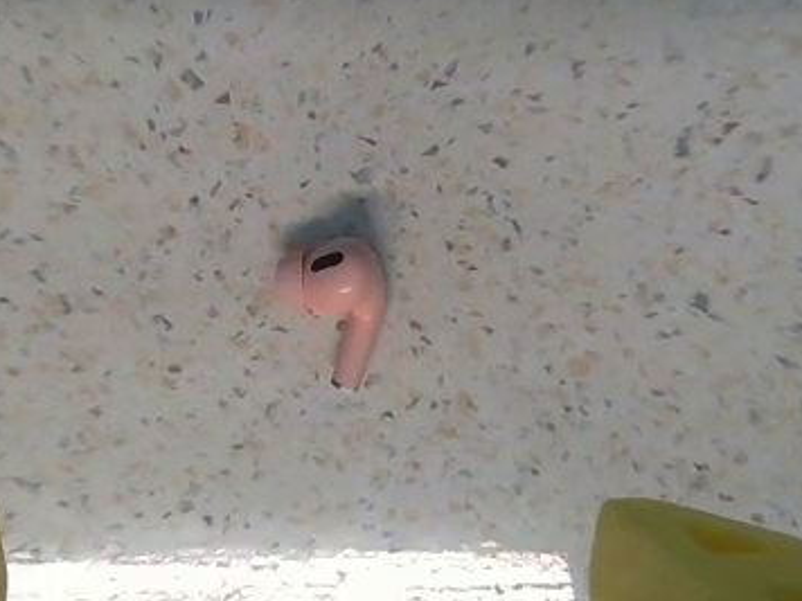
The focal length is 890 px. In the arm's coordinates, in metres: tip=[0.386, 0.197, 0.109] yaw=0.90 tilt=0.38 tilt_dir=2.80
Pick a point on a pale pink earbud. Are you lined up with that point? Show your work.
Pale pink earbud: at (332, 293)
Spot straight below the gripper: (348, 345)
Error right in the image ≈ -0.002 m
Error up in the image ≈ 0.012 m
Image right, in the arm's axes = (cos(yaw), sin(yaw)) = (cos(0.90), sin(0.90)) = (0.622, 0.783)
Image up, in the arm's axes = (-sin(yaw), cos(yaw)) = (-0.783, 0.622)
Move = error right × image right + error up × image up = -0.002 × (0.622, 0.783) + 0.012 × (-0.783, 0.622) = (-0.011, 0.006) m
Target = tip + move = (0.386, 0.197) + (-0.011, 0.006) = (0.375, 0.203) m
Distance to move = √((-0.011)² + 0.006²) = 0.013 m
Lined up (within 0.02 m)? 0.013 < 0.02, so yes
